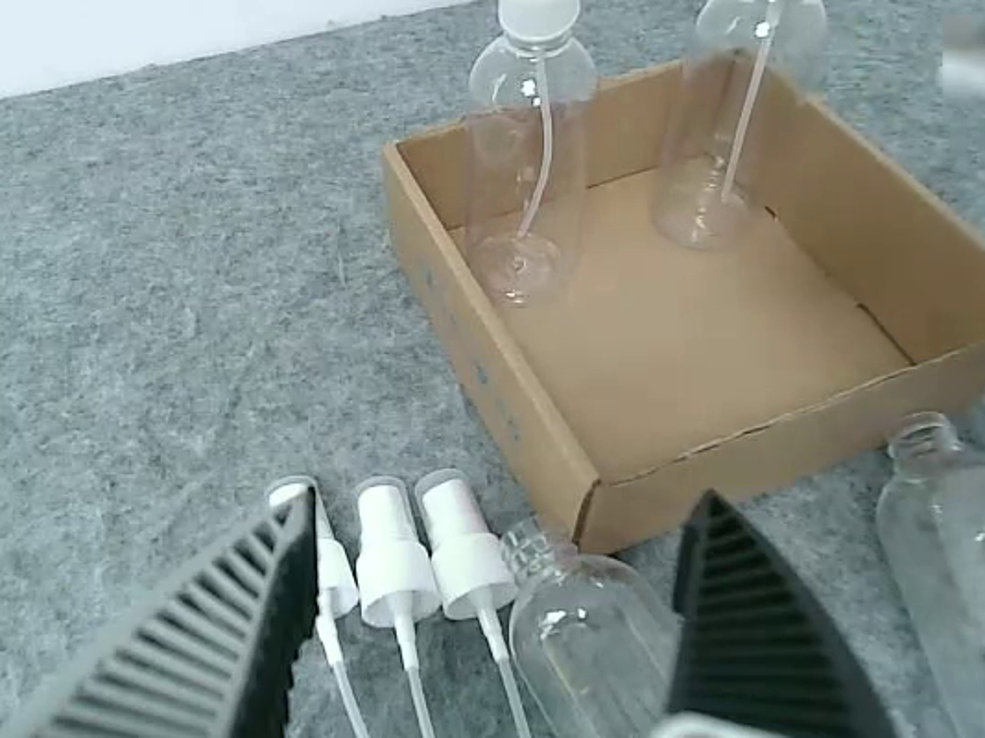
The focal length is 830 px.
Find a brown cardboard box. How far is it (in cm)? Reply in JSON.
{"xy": [746, 368], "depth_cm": 33.2}
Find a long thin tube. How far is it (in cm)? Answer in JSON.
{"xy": [773, 8], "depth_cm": 29.5}
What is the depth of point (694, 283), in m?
0.36
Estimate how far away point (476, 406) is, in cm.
32.2
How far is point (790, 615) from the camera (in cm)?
9.6
